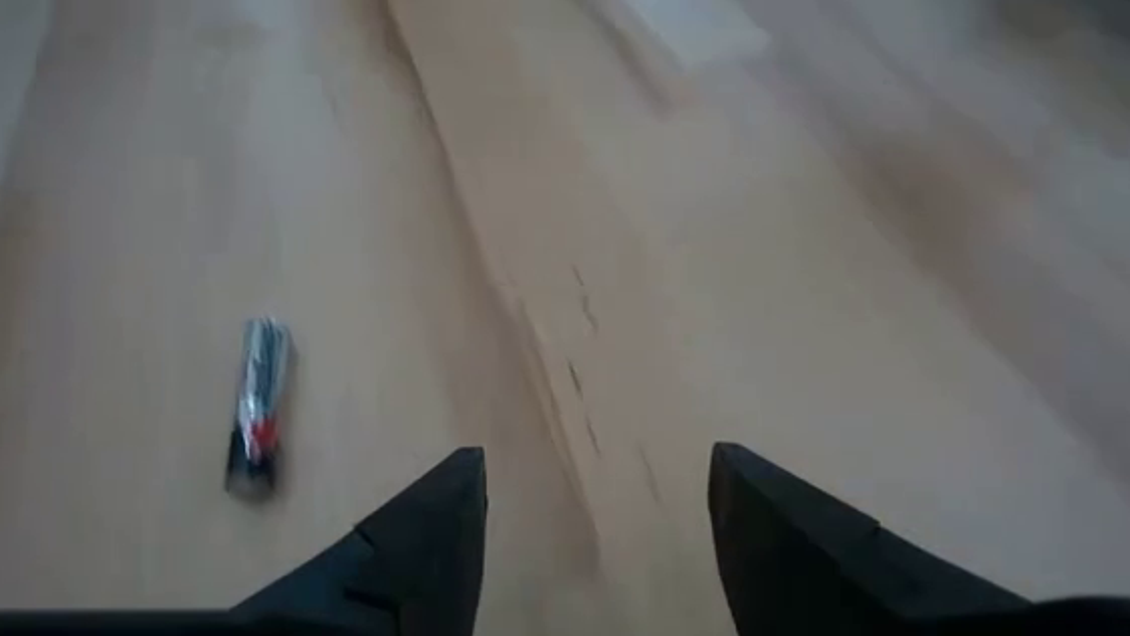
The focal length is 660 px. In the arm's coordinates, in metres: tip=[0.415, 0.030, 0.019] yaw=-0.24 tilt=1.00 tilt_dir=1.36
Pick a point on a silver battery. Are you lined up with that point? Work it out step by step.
Silver battery: pixel (258, 427)
Going straight down, the gripper lands at: (584, 540)
Error right in the picture ≈ -0.069 m
Error up in the picture ≈ 0.023 m
Picture right, in the arm's axes = (cos(yaw), sin(yaw)) = (cos(-0.24), sin(-0.24)) = (0.971, -0.238)
Picture up, in the arm's axes = (-sin(yaw), cos(yaw)) = (0.238, 0.971)
Move = error right × picture right + error up × picture up = -0.069 × (0.971, -0.238) + 0.023 × (0.238, 0.971) = (-0.062, 0.039) m
New position = tip + move = (0.415, 0.030) + (-0.062, 0.039) = (0.353, 0.069) m
Length of the move = √((-0.062)² + 0.039²) = 0.073 m
Lined up (within 0.02 m)? 0.073 ≥ 0.02, so no
